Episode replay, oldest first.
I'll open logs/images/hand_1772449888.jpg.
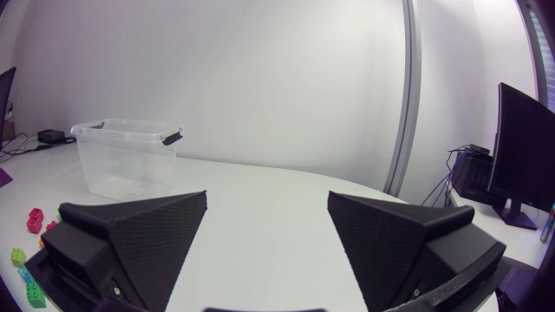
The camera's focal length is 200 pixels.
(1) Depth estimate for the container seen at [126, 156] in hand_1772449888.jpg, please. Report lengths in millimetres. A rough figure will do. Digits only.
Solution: 331
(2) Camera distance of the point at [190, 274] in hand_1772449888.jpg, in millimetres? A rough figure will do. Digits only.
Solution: 234
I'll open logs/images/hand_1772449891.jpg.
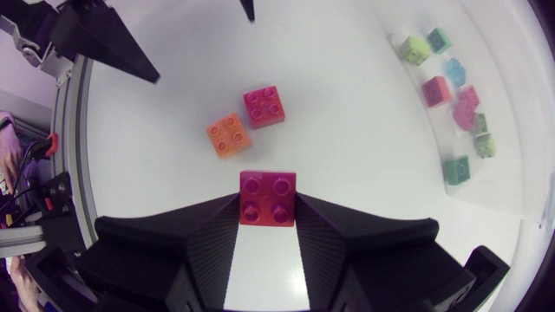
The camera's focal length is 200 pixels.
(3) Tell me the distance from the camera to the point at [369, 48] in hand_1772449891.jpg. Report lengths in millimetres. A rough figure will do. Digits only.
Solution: 201
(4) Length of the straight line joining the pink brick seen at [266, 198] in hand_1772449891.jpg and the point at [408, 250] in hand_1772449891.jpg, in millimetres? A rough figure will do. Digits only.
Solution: 75
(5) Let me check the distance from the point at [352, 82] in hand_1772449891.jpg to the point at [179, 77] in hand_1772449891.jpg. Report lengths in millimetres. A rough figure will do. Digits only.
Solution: 197
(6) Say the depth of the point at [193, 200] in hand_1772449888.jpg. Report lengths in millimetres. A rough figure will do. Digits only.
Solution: 83
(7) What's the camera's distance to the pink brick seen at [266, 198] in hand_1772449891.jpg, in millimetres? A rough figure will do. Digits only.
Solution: 101
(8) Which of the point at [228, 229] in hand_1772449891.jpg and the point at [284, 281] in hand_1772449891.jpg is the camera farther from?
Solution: point at [284, 281] in hand_1772449891.jpg
